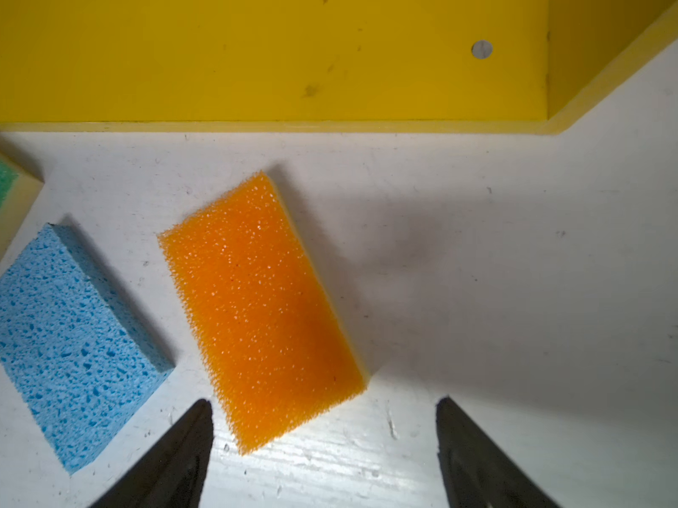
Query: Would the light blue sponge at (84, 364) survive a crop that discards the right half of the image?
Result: Yes.
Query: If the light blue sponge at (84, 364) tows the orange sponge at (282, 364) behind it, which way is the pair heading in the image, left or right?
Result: Left.
